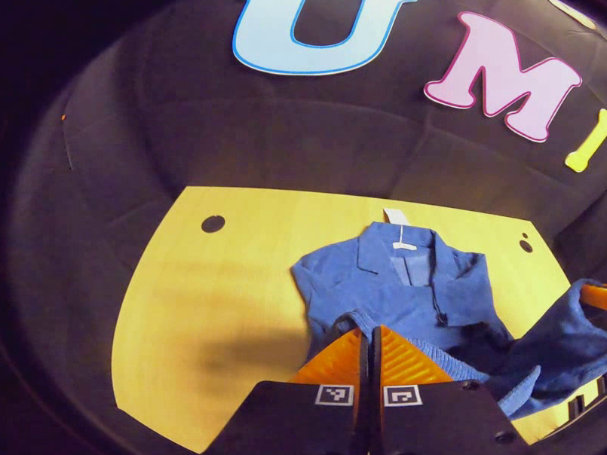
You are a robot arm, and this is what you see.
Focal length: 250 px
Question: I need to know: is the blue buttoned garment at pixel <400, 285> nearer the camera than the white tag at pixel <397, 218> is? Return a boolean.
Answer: True

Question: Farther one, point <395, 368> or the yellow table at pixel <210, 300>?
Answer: It's the yellow table at pixel <210, 300>.

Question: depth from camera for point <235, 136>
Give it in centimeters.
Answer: Its depth is about 52.3 centimeters.

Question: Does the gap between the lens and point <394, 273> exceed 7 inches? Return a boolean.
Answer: True

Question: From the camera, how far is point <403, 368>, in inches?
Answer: I'd say 3.3 inches.

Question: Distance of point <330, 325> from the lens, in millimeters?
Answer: Looks like 301 millimeters.

